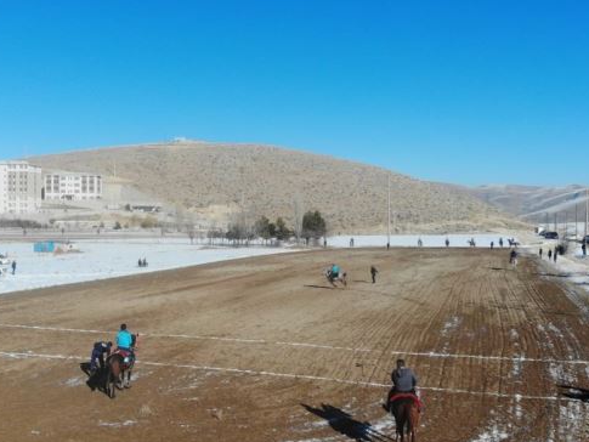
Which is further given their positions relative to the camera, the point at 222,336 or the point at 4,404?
the point at 222,336

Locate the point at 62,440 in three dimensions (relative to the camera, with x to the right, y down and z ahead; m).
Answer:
(-4.29, 4.06, 12.54)

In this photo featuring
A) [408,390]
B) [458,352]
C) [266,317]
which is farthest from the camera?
[266,317]

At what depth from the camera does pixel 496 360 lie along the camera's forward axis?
20.6 metres

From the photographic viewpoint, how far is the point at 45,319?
2712 cm

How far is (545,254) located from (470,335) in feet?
194

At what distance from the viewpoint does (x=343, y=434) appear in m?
13.3

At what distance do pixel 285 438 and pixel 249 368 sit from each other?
596 cm

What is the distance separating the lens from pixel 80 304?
3211cm

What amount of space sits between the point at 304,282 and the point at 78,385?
92.5ft

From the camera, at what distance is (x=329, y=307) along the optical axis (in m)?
32.0

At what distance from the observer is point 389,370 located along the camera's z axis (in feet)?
61.9

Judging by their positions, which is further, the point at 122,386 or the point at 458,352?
the point at 458,352

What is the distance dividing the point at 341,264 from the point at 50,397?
46.7m

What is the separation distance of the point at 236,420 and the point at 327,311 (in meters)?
16.9

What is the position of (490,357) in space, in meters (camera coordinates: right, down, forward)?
(5.71, 4.02, 20.97)

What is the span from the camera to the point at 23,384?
1664cm

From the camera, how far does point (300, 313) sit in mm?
29926

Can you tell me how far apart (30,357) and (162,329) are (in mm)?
6258

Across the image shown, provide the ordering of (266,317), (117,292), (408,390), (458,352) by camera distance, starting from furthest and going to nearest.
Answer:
(117,292) > (266,317) > (458,352) > (408,390)

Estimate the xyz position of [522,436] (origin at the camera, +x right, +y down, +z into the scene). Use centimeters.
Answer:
(428, 407, 1352)

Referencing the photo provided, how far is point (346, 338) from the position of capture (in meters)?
23.9

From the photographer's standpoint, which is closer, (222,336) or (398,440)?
(398,440)
